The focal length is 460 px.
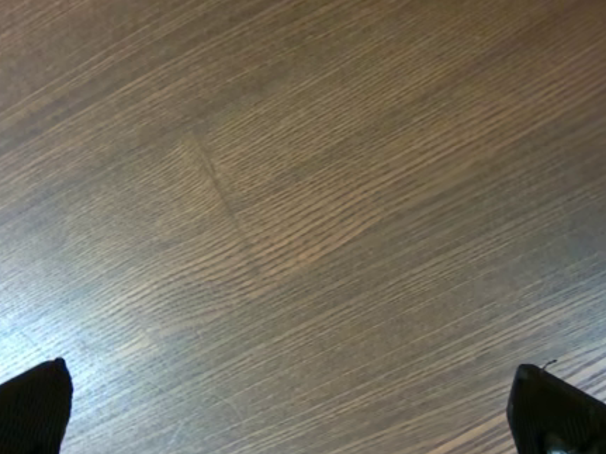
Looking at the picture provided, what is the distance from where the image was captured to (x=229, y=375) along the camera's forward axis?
0.845 feet

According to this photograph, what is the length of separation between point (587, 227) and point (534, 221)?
1.08 inches

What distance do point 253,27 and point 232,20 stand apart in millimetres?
14

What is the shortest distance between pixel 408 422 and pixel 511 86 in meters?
0.19

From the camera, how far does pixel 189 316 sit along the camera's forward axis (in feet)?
0.85

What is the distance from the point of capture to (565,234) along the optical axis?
0.820ft

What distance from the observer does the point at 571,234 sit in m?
0.25

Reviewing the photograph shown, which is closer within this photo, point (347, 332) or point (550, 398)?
point (550, 398)

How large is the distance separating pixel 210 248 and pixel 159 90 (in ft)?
0.33

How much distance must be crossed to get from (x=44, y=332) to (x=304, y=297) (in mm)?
156

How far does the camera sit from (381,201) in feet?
0.84

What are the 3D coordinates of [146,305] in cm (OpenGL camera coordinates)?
(-9.1, -4.6, -26.3)

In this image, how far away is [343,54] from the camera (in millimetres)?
262

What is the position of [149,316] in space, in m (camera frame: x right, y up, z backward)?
(-0.089, -0.052, -0.262)

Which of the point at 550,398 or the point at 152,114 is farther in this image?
the point at 152,114

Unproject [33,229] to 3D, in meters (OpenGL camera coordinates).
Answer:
(-0.163, -0.002, -0.269)

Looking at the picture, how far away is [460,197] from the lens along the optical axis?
254 mm

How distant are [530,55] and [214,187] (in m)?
0.19

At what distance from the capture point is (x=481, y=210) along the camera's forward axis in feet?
0.83

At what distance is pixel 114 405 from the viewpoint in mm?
261
